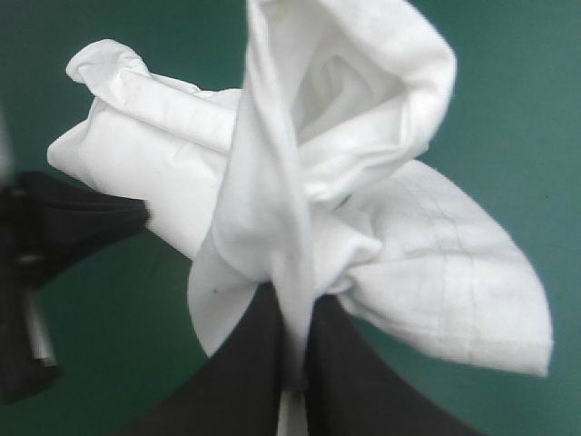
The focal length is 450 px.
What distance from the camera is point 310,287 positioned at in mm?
107

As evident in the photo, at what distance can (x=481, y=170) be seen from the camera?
308 millimetres

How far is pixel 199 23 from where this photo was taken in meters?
0.436

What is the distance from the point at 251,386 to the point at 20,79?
57.5 cm

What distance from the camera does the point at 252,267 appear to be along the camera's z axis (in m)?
0.124

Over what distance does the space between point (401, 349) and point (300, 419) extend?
0.706 feet

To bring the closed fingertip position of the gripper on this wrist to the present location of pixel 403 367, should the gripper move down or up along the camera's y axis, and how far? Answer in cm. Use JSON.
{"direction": "down", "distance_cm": 8.2}

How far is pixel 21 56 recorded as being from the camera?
53.6 cm

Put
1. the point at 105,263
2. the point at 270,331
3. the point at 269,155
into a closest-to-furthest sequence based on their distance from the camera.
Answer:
the point at 270,331 < the point at 269,155 < the point at 105,263

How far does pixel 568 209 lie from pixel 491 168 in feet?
0.170

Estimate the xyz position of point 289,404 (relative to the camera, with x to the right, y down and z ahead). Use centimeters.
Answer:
(0.0, 5.0, 10.8)

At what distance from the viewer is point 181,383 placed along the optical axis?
1.183 ft

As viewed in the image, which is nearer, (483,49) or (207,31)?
(483,49)

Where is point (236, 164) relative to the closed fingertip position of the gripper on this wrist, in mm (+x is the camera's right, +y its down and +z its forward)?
(-15, -41, -4)

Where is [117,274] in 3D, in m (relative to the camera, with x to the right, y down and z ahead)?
(-0.156, 0.071, 0.408)

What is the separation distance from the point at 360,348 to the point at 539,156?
0.263m

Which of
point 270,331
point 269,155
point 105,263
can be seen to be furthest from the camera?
point 105,263

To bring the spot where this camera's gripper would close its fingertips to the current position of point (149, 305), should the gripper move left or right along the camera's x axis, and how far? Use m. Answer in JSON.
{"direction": "left", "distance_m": 0.122}

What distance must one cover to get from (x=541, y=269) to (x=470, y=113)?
0.373 feet

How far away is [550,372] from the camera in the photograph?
270mm

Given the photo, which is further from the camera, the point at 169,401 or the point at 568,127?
the point at 568,127

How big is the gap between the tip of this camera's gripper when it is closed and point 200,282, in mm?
34

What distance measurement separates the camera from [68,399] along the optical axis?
0.403 meters

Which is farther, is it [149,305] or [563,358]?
[149,305]

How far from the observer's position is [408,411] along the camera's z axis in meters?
0.065

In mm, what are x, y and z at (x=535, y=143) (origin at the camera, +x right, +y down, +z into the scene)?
(162, -35, 299)
